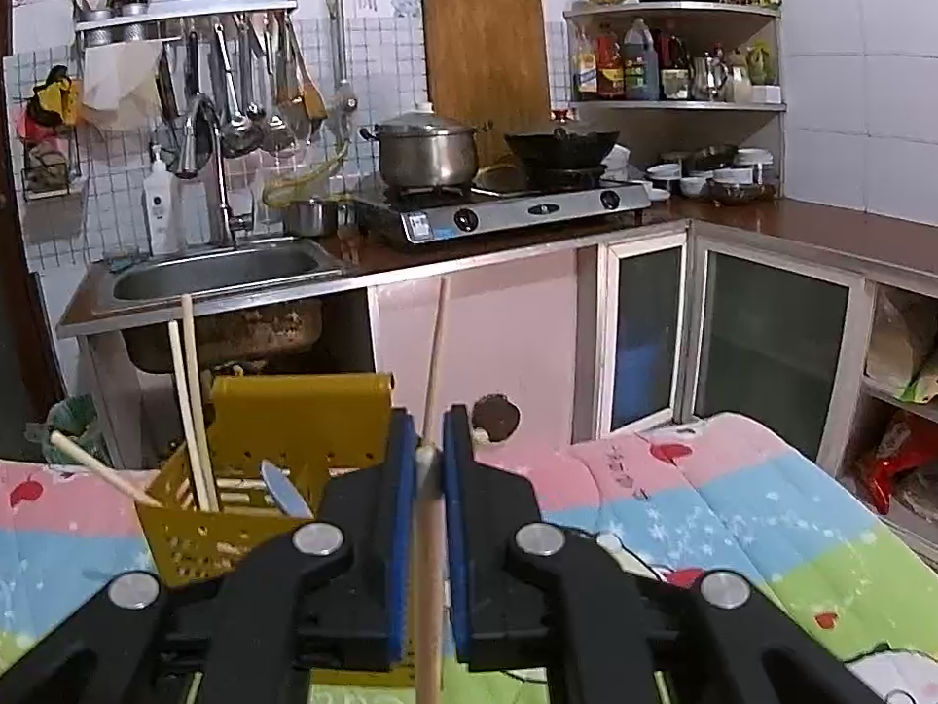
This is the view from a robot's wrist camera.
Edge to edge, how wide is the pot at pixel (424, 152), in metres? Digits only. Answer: 0.226
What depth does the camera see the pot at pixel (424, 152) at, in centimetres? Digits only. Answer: 136.9
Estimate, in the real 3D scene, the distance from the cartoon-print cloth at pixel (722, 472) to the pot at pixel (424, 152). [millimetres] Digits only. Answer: 1067
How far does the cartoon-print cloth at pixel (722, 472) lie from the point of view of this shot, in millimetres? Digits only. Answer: 422
